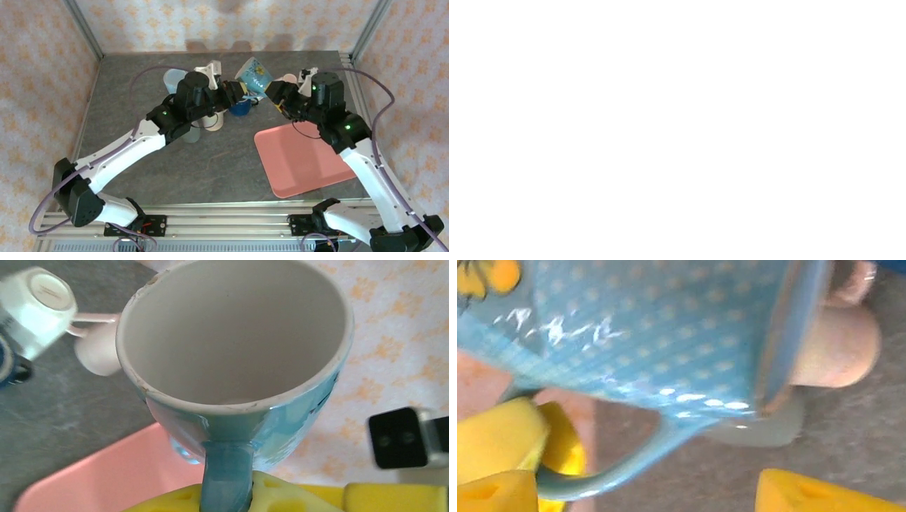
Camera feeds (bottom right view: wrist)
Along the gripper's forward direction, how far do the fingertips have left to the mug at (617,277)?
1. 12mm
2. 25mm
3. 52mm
2
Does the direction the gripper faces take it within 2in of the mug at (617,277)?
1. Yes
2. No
1
